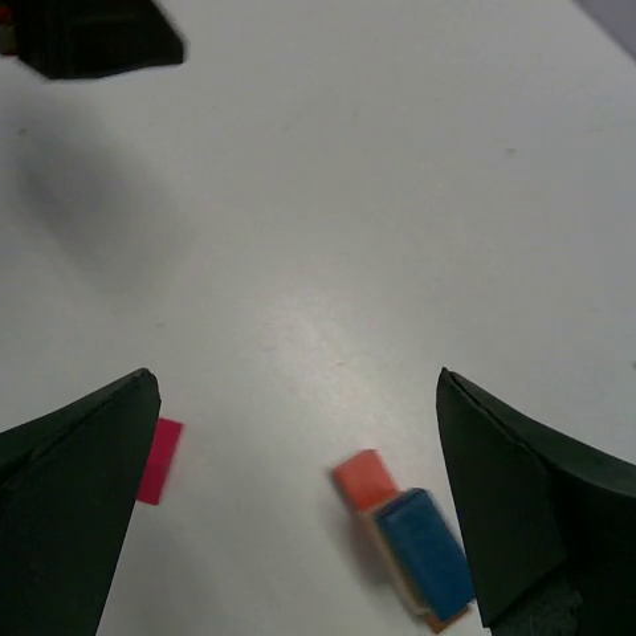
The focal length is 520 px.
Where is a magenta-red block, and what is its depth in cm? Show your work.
Location: (168, 429)
Endpoints: (149, 502), (171, 420)
Span in the image = √((171 - 149)² + (502 - 420)²) = 85 px
Real span ≈ 5.8 cm
Depth = focal length × real span / span in the image = 520 × 5.8 / 85 = 35.5 cm
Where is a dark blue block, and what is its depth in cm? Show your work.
Location: (425, 546)
Endpoints: (396, 498), (462, 609)
Span in the image = √((462 - 396)² + (609 - 498)²) = 129 px
Real span ≈ 6.6 cm
Depth = focal length × real span / span in the image = 520 × 6.6 / 129 = 26.6 cm
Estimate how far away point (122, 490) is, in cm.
12.4
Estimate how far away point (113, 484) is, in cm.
11.8
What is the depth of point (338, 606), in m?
0.348
